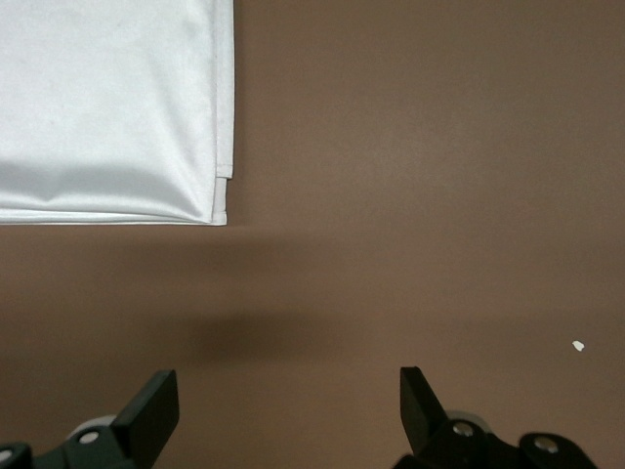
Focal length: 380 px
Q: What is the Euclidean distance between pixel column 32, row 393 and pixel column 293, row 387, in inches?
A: 8.8 inches
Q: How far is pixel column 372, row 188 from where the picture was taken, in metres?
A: 0.311 metres
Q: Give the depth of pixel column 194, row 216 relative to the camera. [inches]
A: 11.5 inches
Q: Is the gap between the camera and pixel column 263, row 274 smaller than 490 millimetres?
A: Yes
